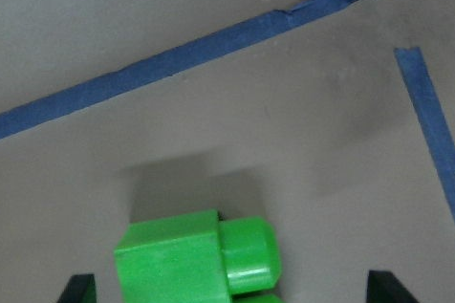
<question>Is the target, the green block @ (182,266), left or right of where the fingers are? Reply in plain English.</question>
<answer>Compared with the jaws, the green block @ (182,266) is off to the left.</answer>
